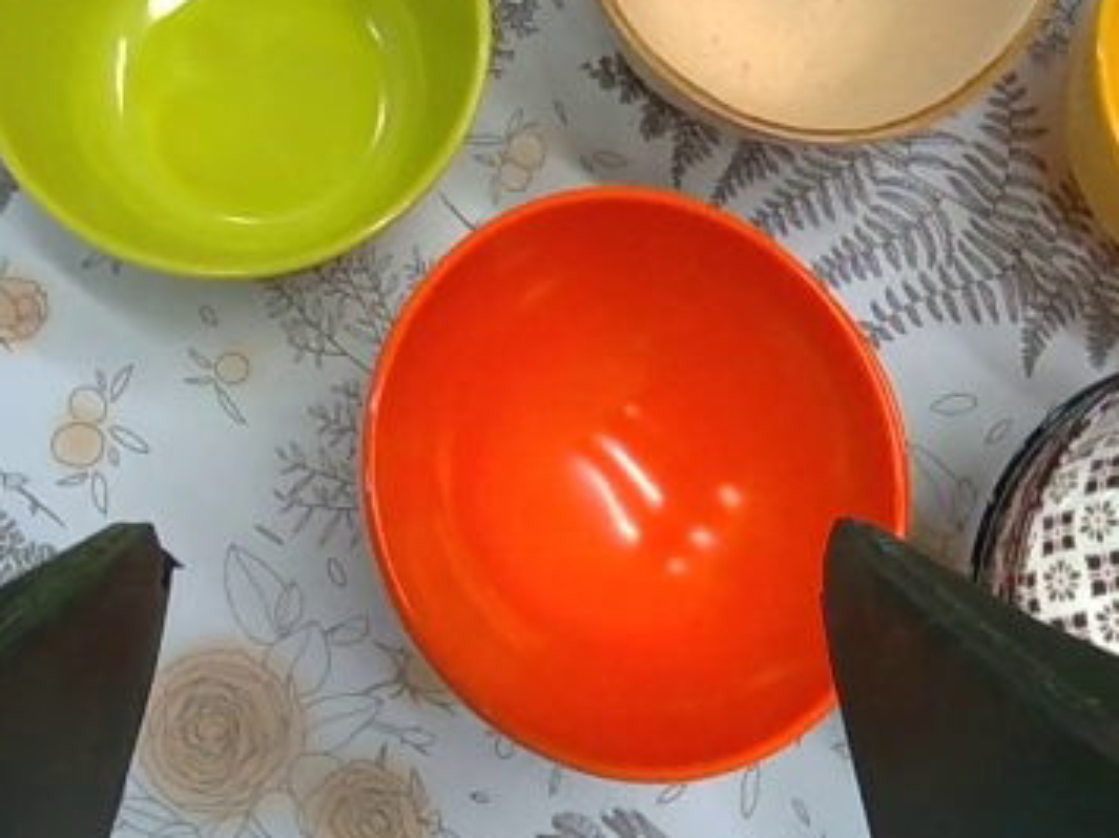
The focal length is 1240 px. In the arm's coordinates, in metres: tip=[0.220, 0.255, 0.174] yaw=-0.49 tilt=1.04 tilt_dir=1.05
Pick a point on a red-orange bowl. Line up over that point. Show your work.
Red-orange bowl: pixel (622, 426)
Where the gripper would land: (471, 577)
Offset right in the image ≈ 0.034 m
Offset up in the image ≈ 0.034 m
Image right, in the arm's axes = (cos(yaw), sin(yaw)) = (cos(-0.49), sin(-0.49)) = (0.882, -0.471)
Image up, in the arm's axes = (-sin(yaw), cos(yaw)) = (0.471, 0.882)
Move = offset right × image right + offset up × image up = 0.034 × (0.882, -0.471) + 0.034 × (0.471, 0.882) = (0.046, 0.014) m
New position = tip + move = (0.220, 0.255) + (0.046, 0.014) = (0.266, 0.269) m
Distance to move = √(0.046² + 0.014²) = 0.048 m
Already lined up (within 0.02 m)? 0.048 ≥ 0.02, so no
